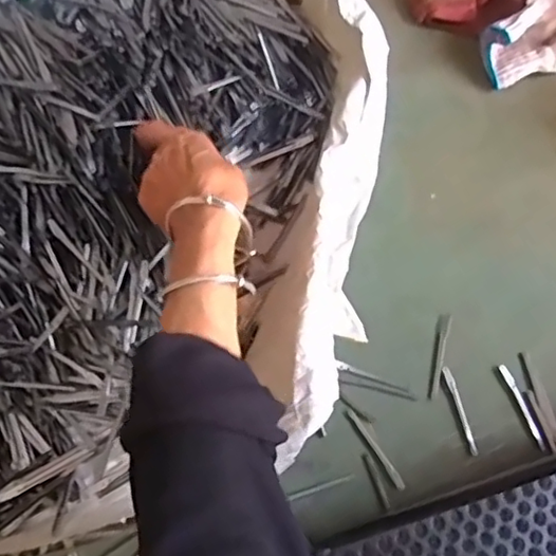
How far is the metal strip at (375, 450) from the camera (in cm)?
46.8
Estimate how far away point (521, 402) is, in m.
0.470
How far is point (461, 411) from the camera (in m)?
0.473
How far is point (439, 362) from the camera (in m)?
0.488
